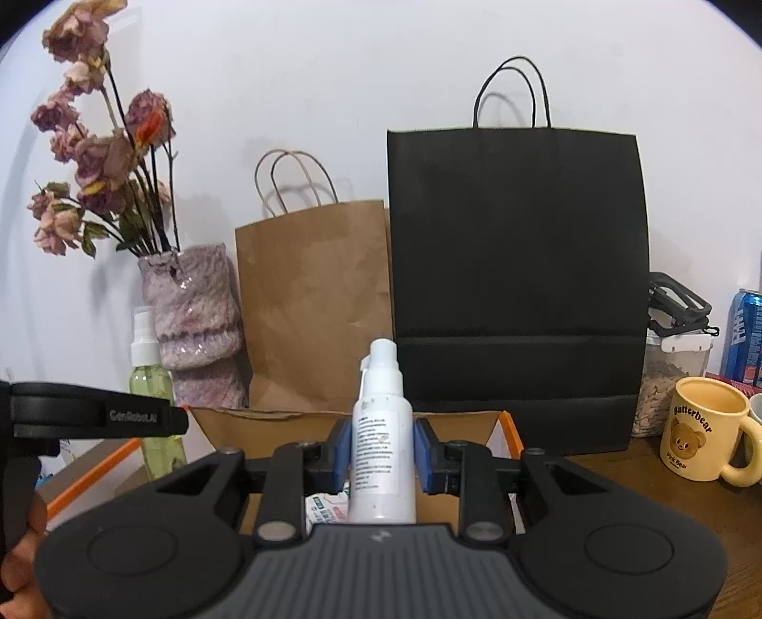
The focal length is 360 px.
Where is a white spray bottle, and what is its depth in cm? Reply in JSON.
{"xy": [381, 453], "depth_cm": 12.4}
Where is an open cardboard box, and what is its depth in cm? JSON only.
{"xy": [267, 431], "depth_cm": 33.6}
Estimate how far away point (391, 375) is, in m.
0.16
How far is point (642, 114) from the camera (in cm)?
29.8
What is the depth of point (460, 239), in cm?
30.2
